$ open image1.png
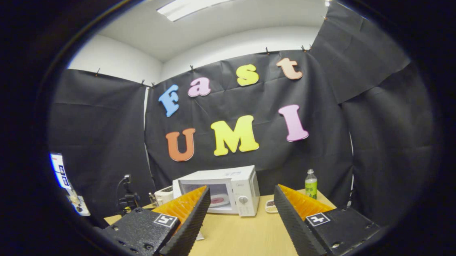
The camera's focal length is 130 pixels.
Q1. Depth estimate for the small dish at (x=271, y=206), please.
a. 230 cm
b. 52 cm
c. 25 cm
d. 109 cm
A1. b

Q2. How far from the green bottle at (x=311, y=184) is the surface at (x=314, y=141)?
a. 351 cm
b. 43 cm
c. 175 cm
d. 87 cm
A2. b

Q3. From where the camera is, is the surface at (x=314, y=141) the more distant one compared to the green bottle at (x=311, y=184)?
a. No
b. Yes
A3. b

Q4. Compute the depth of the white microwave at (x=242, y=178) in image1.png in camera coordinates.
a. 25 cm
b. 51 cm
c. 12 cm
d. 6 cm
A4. b

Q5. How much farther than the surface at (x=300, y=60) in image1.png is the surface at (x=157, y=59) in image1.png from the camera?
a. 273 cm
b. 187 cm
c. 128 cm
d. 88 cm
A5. d

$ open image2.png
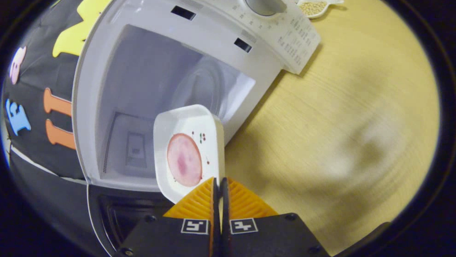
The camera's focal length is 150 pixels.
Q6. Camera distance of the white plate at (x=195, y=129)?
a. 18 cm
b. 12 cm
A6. a

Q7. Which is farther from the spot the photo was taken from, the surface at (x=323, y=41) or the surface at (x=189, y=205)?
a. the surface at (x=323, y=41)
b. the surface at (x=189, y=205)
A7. a

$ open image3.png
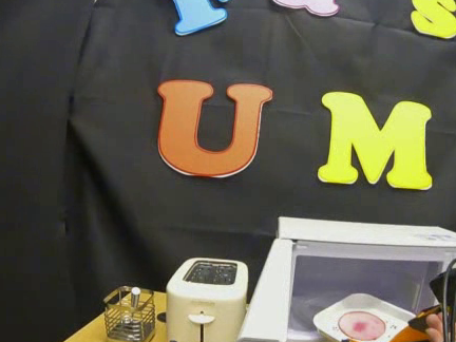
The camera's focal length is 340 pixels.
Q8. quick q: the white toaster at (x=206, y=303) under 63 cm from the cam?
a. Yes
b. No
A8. a

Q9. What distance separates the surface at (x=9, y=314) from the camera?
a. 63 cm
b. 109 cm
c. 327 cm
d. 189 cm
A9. a

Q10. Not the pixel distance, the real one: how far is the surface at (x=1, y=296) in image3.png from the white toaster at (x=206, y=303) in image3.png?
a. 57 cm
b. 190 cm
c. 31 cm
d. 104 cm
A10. a

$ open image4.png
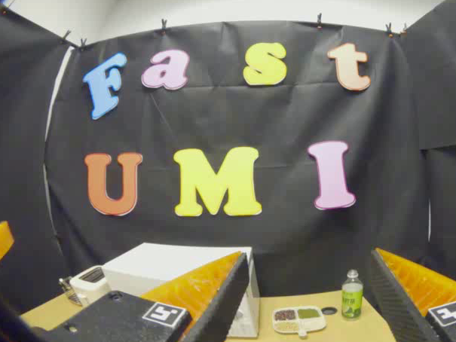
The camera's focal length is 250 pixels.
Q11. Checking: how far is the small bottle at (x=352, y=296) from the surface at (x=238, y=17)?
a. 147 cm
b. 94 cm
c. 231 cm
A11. a

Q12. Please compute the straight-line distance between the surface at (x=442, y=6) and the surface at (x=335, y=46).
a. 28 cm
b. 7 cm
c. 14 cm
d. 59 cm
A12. d

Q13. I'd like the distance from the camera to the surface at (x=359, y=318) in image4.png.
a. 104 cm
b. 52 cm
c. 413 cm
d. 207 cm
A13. b

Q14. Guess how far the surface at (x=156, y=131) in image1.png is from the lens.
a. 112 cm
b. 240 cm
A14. a

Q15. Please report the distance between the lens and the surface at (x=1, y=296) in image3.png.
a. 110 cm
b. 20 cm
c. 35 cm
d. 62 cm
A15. d

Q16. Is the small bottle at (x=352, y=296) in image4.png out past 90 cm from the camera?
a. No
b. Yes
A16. a

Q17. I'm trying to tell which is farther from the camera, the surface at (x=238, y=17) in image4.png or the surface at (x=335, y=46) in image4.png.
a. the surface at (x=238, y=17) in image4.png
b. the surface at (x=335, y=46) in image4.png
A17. a

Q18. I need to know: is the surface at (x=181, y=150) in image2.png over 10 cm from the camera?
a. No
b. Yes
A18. b

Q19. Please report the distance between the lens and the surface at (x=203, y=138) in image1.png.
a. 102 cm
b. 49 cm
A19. a

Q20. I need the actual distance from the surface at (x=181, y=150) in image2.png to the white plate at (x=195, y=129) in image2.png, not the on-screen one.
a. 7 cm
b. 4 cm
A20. b

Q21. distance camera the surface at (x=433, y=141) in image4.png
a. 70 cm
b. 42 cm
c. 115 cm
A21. a

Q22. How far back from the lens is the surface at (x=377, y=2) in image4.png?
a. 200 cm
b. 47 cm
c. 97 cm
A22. c

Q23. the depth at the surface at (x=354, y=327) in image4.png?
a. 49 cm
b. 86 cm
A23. a

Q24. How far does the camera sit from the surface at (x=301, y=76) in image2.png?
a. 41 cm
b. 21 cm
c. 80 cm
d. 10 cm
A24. b

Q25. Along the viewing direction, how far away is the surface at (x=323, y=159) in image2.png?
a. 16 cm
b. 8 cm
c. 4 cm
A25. a

